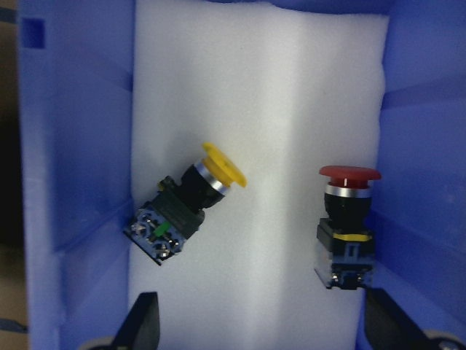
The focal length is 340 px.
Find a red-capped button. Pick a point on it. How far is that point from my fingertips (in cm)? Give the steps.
Where the fingertips would meet: at (259, 297), depth ≈ 16.0 cm
Red-capped button: at (344, 176), depth ≈ 21.3 cm
Ahead = object depth − fingertip depth = 21.3 − 16.0 = 5.3 cm
Right of the fingertips ≈ 5.7 cm
Down from the fingertips ≈ -5.7 cm
Total distance = √(ahead² + right² + down²) = √(5.3² + 5.7² + (-5.7)²) = 9.6 cm
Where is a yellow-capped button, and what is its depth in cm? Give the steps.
Position in the image: (219, 164)
Edge pixels: (213, 175), (229, 159)
Span in pixels = √((229 − 213)² + (175 − 159)²) = 23 px
Physical span ≈ 1.3 cm
Distance = focal length × physical span / span in pixels = 340 × 1.3 / 23 = 19.2 cm
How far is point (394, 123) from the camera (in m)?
0.225
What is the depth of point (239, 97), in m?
0.235
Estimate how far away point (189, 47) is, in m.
0.228
